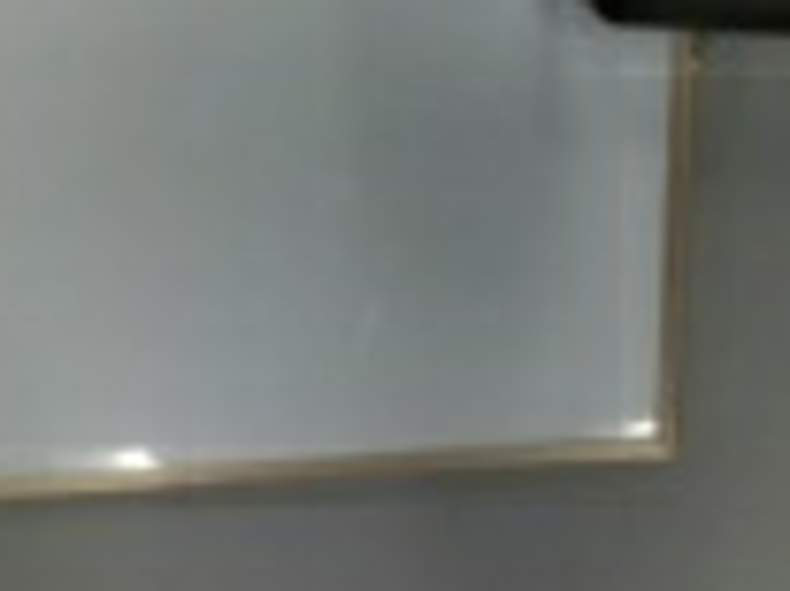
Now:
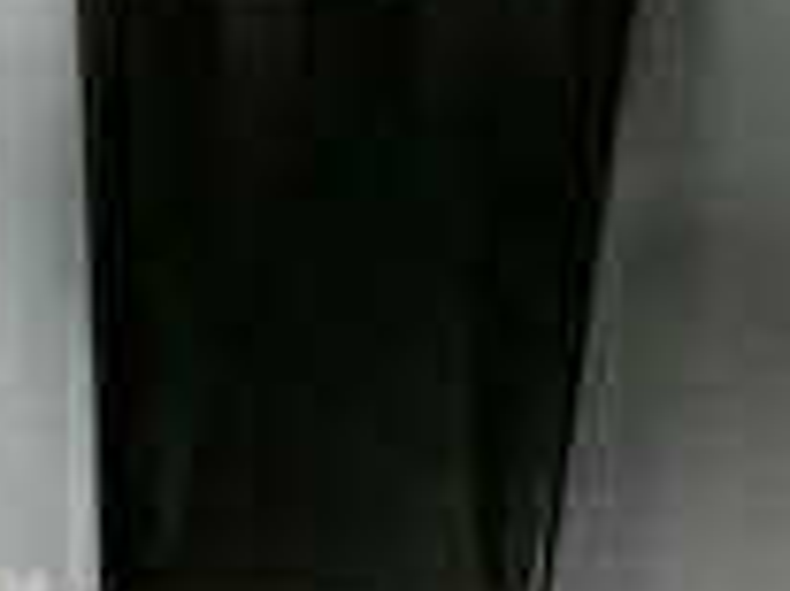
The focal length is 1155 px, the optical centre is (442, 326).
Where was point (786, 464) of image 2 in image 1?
out of view
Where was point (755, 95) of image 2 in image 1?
out of view
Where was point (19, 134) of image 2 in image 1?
out of view
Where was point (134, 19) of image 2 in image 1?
out of view
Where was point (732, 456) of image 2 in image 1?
out of view
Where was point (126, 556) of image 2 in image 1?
out of view
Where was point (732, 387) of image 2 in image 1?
out of view
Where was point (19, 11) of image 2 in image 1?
out of view
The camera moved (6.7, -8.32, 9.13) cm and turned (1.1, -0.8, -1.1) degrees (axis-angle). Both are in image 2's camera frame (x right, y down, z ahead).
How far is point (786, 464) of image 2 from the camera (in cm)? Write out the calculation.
Match in image 1: out of view, so can't triangulate
Depth by eye ≈ 16.6 cm
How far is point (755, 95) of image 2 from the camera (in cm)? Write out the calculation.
Match in image 1: out of view, so can't triangulate
Depth by eye ≈ 14.8 cm
